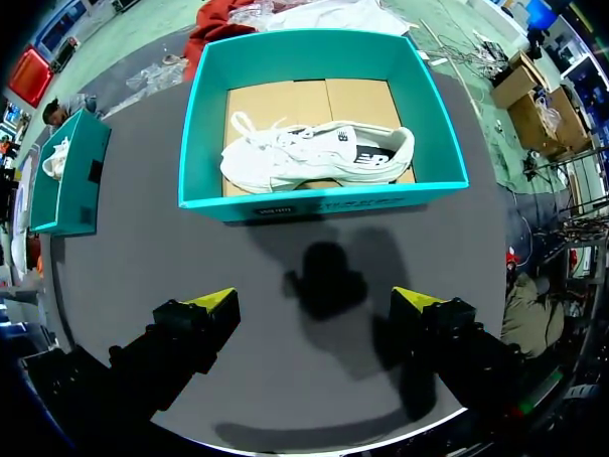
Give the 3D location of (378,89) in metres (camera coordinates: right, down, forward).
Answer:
(0.159, -0.298, 0.367)

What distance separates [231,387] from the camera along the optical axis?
1.080ft

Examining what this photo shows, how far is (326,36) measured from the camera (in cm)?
25.4

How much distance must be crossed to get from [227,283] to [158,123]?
0.405 metres

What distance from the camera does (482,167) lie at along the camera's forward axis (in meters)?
0.366

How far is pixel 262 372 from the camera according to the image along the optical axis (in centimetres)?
33.3

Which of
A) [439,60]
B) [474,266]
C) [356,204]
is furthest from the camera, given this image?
[439,60]

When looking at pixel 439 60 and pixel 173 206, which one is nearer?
pixel 173 206

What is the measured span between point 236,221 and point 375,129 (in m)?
0.270

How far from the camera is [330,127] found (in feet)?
0.840

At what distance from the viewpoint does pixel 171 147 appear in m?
0.369

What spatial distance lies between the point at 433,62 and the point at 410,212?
6.324ft

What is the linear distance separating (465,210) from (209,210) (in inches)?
18.54

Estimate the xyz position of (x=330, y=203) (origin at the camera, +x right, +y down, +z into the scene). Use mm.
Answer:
(33, -31, 270)

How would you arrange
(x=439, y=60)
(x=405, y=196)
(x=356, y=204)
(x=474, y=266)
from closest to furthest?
(x=405, y=196), (x=356, y=204), (x=474, y=266), (x=439, y=60)

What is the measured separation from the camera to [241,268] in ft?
1.147

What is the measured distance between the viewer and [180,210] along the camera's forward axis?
35.8 centimetres

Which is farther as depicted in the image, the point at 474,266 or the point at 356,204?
the point at 474,266

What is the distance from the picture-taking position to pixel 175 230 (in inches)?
13.98

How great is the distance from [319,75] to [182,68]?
1.686m

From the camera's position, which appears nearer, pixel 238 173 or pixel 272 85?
pixel 238 173

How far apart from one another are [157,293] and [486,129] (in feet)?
7.354

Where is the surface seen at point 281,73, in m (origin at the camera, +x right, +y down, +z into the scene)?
(-0.050, -0.307, 0.344)
